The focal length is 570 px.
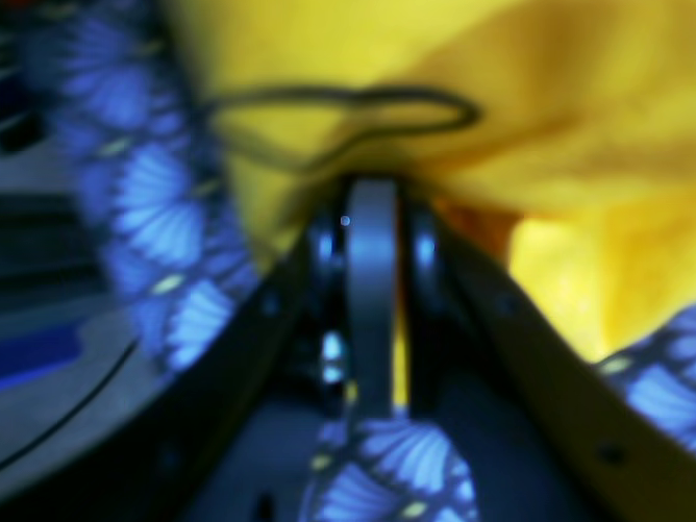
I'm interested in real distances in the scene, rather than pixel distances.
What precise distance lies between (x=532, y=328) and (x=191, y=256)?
0.340 ft

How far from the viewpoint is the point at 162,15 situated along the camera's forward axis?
15.0 cm

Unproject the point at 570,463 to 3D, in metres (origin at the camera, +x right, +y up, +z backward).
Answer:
(0.022, -0.020, -0.054)

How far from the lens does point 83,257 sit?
308 mm

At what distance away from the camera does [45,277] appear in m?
0.285

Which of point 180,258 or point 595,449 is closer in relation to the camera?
point 595,449

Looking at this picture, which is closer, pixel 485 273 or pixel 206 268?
pixel 485 273

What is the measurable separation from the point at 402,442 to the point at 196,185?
0.275 ft

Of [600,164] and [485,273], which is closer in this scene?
[485,273]

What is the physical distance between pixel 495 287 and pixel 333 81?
0.055 m

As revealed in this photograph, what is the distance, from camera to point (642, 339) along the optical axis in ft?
0.419

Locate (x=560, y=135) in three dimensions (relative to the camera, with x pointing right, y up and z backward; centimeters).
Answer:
(4.4, 2.6, -11.6)

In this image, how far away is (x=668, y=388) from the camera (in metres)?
0.128

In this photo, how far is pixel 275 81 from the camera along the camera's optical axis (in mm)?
117

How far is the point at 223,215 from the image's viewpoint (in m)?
0.150

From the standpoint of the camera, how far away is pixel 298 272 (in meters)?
0.091

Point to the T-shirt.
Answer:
(661, 20)
